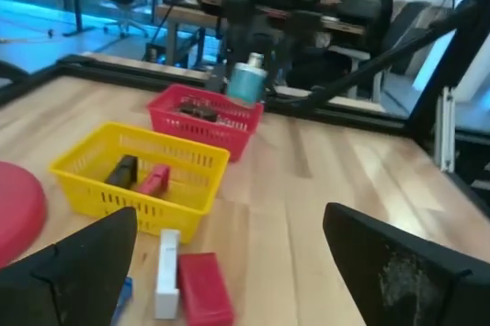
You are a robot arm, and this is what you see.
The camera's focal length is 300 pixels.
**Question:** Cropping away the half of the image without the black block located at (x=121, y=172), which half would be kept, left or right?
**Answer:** left

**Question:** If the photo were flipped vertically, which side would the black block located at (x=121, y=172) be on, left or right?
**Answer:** left

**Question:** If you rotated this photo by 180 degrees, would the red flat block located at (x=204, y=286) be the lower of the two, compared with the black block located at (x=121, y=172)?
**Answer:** no

